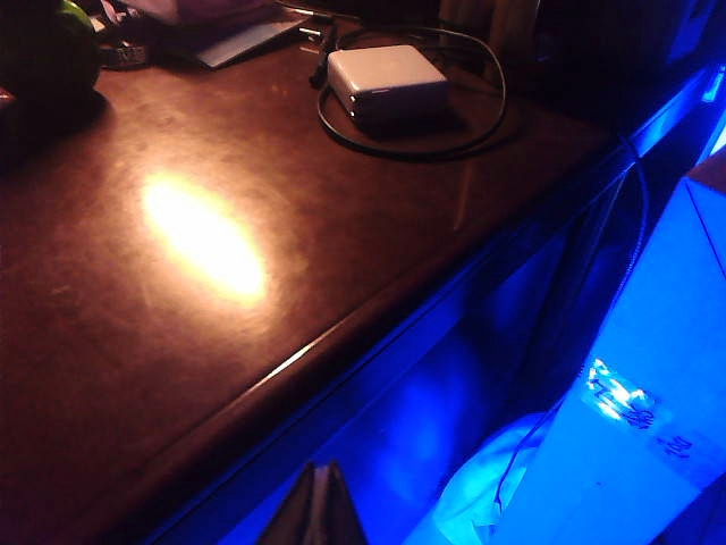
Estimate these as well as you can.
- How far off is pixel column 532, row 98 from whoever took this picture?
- Approximately 0.45 m
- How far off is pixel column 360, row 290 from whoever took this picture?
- Approximately 0.26 m
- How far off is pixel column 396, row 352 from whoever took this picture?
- Approximately 0.27 m
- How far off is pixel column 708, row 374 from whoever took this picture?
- Approximately 0.34 m
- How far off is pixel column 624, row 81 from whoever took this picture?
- Approximately 0.49 m
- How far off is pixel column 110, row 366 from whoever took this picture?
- Approximately 0.22 m
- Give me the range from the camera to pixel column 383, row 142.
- Approximately 0.38 m
